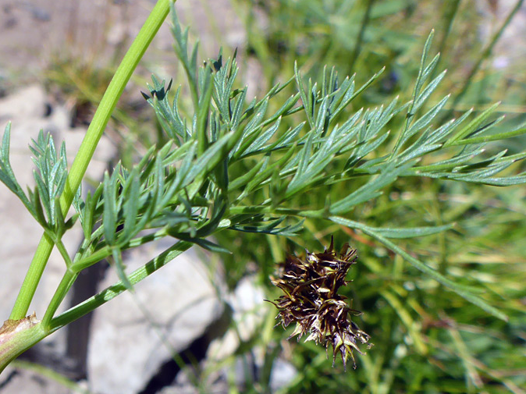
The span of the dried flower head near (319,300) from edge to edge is 0.6 inches.
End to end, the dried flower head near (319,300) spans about 1.0 inches.
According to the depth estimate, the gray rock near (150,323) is 15.0 inches from the camera.
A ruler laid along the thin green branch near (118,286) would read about 1.3 inches.
